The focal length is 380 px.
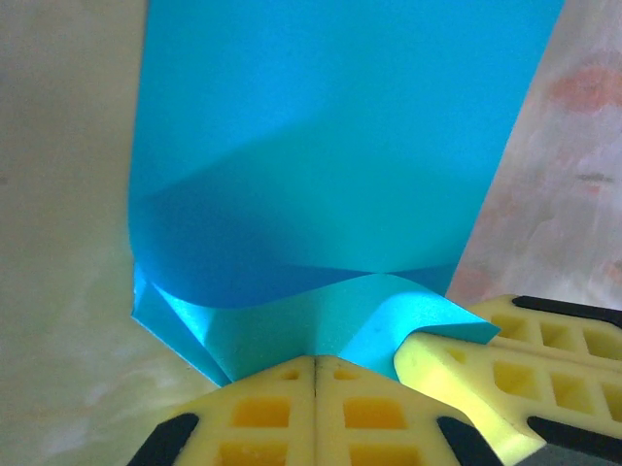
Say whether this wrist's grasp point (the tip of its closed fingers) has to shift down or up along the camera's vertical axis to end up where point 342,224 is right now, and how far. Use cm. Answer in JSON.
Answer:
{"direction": "up", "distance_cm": 3.2}

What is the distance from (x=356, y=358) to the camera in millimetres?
104

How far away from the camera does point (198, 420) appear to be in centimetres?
6.3

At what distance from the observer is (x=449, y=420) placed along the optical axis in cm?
6.2

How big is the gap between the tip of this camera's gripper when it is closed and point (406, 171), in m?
0.051

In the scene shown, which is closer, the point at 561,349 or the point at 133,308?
the point at 133,308

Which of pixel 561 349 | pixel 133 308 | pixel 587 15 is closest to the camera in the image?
pixel 133 308

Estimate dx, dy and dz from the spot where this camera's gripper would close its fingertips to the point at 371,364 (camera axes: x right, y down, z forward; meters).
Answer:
(0.016, 0.008, 0.014)

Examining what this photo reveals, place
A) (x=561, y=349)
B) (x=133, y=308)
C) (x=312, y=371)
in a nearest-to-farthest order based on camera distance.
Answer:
(x=133, y=308)
(x=312, y=371)
(x=561, y=349)

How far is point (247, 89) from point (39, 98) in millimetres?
29

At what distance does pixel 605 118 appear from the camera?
7.60 inches

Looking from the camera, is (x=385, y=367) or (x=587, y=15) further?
(x=587, y=15)

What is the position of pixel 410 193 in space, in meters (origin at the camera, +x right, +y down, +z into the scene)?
(0.026, -0.010, 0.099)

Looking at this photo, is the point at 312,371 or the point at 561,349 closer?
the point at 312,371

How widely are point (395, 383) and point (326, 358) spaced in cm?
1.8

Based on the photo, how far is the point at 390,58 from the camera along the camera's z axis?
81mm

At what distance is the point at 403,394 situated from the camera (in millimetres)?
71

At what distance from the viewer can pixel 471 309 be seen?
0.119 meters

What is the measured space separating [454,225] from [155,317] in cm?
9.2

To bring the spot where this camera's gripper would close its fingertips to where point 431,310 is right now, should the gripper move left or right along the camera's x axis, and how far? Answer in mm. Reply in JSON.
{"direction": "right", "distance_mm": 33}

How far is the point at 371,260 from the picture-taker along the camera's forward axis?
9.7 centimetres

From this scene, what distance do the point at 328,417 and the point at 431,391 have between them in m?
0.049

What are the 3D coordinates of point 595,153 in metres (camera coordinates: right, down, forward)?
(0.149, -0.041, 0.199)

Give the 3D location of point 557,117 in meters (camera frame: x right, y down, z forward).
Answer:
(0.099, -0.046, 0.152)

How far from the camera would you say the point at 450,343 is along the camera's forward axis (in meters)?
0.105

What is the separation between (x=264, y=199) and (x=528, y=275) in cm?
16.2

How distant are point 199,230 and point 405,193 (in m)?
0.056
